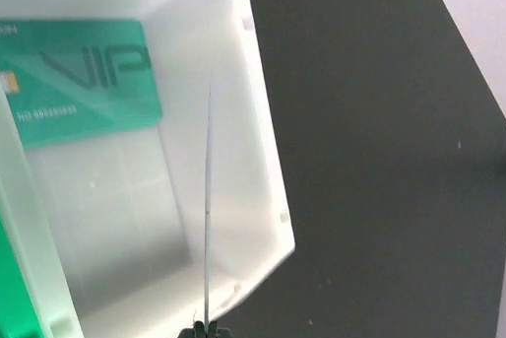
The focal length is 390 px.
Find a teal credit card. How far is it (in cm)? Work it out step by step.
Location: (77, 78)
Opposite edges: (64, 21), (85, 137)
Apparent size = √((85 - 64)² + (137 - 21)²) = 118 px
Physical size ≈ 5.5 cm
Depth = focal length × physical size / apparent size = 390 × 5.5 / 118 = 18.2 cm
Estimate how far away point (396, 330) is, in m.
0.43
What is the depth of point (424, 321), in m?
0.48
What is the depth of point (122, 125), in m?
0.20
